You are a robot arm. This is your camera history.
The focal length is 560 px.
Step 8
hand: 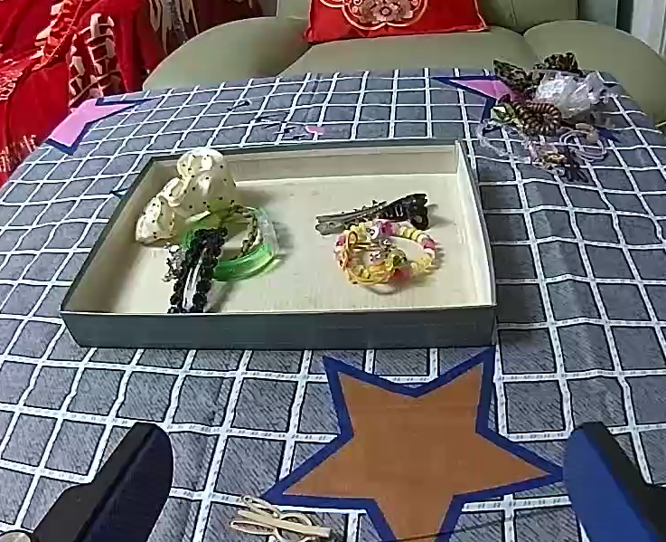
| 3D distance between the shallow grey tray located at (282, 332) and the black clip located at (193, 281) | 8.8 centimeters |
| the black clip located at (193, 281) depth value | 38.8 centimeters |
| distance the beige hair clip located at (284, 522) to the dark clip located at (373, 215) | 25.7 centimeters |
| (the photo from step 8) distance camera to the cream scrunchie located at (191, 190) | 42.2 centimeters |
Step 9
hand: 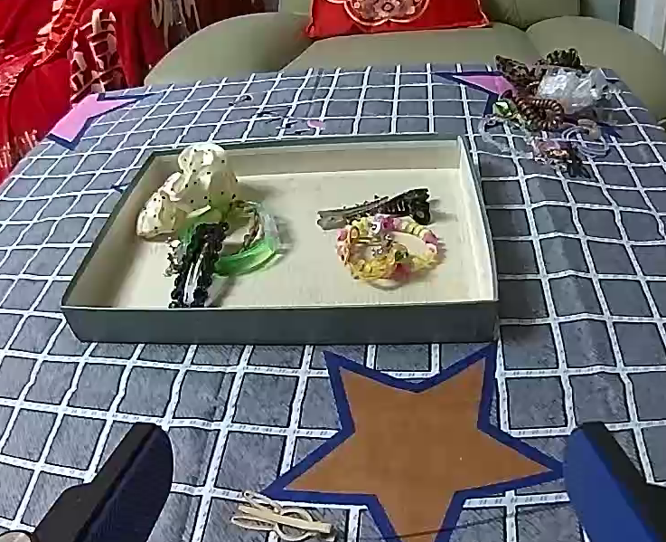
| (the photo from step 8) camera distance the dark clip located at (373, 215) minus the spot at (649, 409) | 16.0 centimeters |
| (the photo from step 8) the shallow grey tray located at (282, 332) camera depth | 34.1 centimeters |
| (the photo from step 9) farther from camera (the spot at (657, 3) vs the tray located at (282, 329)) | the spot at (657, 3) |
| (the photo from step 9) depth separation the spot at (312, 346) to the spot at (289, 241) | 7.8 centimeters |
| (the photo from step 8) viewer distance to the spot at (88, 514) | 8.2 centimeters |
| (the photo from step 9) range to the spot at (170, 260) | 42.5 centimeters |
